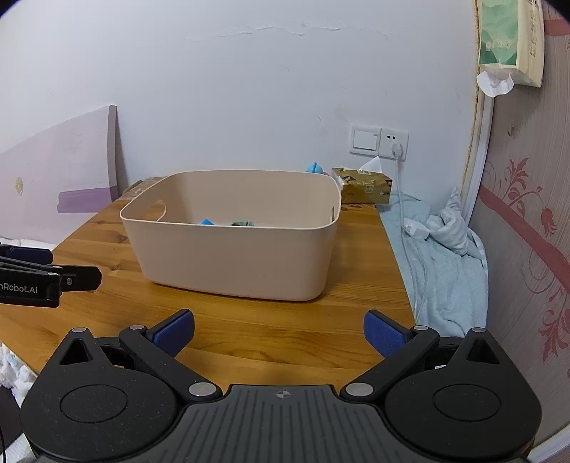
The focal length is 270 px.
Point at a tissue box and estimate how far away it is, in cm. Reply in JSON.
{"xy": [363, 185], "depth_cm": 59.3}
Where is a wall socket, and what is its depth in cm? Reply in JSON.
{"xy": [384, 143], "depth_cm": 68.8}
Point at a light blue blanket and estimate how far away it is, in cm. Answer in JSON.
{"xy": [438, 256], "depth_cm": 55.3}
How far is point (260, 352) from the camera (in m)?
0.284
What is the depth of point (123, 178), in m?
0.860
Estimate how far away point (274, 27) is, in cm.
54.0
